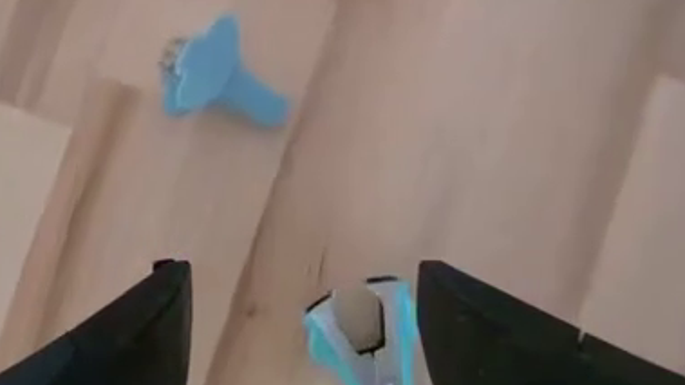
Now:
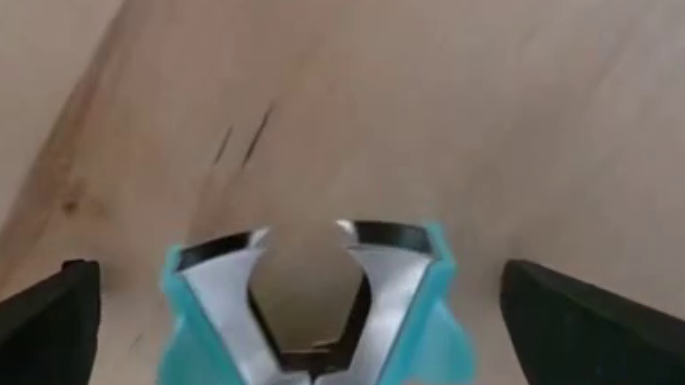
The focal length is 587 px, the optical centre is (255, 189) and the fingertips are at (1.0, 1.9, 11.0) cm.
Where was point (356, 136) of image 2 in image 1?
[363, 251]
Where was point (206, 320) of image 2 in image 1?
[322, 333]
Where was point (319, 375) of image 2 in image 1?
[374, 353]
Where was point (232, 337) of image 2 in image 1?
[335, 340]
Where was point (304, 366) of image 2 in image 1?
[367, 351]
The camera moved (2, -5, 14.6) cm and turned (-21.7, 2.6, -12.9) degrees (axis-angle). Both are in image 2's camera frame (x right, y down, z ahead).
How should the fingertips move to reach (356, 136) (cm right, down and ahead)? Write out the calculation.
Same point in image 1: (363, 251)
Lens distortion: small
With the camera's turn undone = (363, 251) rotated by (21.7, -2.6, 12.9) degrees = (347, 47)
Shift in y = 47 - 136 = -89 px
Pixels from centre = 47 - 189 = -142 px
Depth = (focal length * move down - pixels from centre * move ahead) / shift = (587 * (-5) - (-142) * 14.6) / (-89) = (-2935 - (-2073.2)) / (-89) = -861.8 / (-89) = 9.7 cm
Right of the camera = (x - centre x) * depth / focal length = (356 - 255) * 9.7 / 587 = 1.7 cm
Down from the camera = (y - centre y) * depth / focal length = (136 - 189) * 9.7 / 587 = -0.9 cm
From the fingertips = (right, down, depth) - fingertips = (1.7, -0.9, 9.7) - (1.0, 1.9, 11.0) = (0.7, -2.8, -1.3) cm
Would the fingertips close on that exact spot? no
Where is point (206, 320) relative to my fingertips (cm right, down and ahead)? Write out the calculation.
Same point in image 1: (322, 333)
Lens distortion: small
With the camera's turn undone = (322, 333) rotated by (21.7, -2.6, 12.9) degrees = (286, 117)
Shift in y = 117 - 320 = -203 px
Pixels from centre = 117 - 189 = -72 px
Depth = (focal length * move down - pixels from centre * move ahead) / shift = (587 * (-5) - (-72) * 14.6) / (-203) = (-2935 - (-1051.2)) / (-203) = -1883.8 / (-203) = 9.3 cm
Right of the camera = (x - centre x) * depth / focal length = (206 - 255) * 9.3 / 587 = -0.8 cm
Down from the camera = (y - centre y) * depth / focal length = (320 - 189) * 9.3 / 587 = 2.1 cm
From the fingertips = (right, down, depth) - fingertips = (-0.8, 2.1, 9.3) - (1.0, 1.9, 11.0) = (-1.8, 0.2, -1.7) cm
Would the fingertips close on that exact spot? yes
